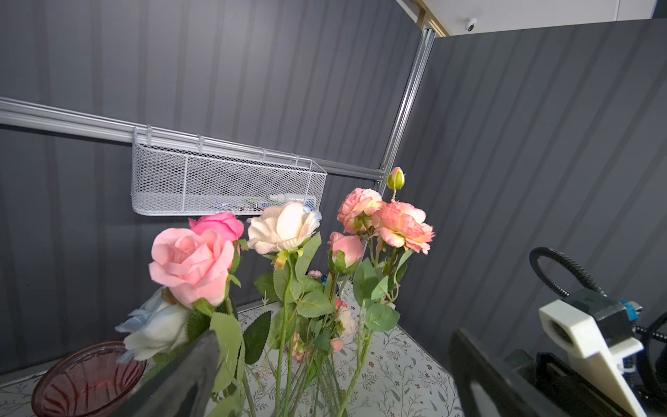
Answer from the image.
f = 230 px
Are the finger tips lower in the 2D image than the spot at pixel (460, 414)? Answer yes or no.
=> No.
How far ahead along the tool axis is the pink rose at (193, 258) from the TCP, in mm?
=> Roughly 77 mm ahead of the tips.
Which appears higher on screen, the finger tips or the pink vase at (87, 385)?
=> The finger tips are higher in the image.
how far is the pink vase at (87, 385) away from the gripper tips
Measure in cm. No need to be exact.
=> 43 cm.
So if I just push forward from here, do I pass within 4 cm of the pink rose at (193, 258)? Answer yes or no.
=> No.
